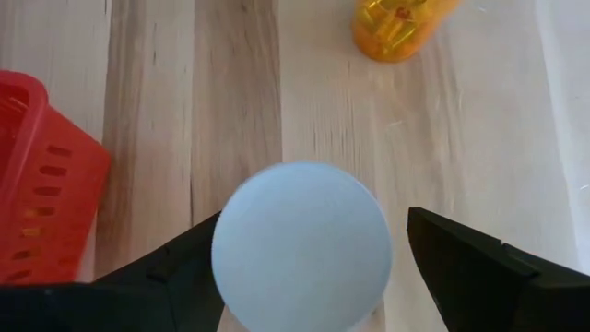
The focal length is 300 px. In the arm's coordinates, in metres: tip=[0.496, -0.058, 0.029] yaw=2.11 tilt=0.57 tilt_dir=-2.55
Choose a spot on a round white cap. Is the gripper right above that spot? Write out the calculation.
Round white cap: at (302, 246)
Going straight down, the gripper lands at: (329, 217)
Error right in the picture ≈ -0.009 m
Error up in the picture ≈ -0.010 m
Picture right, in the arm's axes = (cos(yaw), sin(yaw)) = (cos(2.11), sin(2.11)) = (-0.513, 0.858)
Picture up, in the arm's axes = (-sin(yaw), cos(yaw)) = (-0.858, -0.513)
Move = error right * picture right + error up * picture up = -0.009 * (-0.513, 0.858) + (-0.010) * (-0.858, -0.513) = (0.013, -0.003) m
Target = tip + move = (0.496, -0.058) + (0.013, -0.003) = (0.509, -0.061) m
Length of the move = sqrt(0.013^2 + (-0.003)^2) = 0.013 m
Lined up (within 0.02 m)? 0.013 < 0.02, so yes
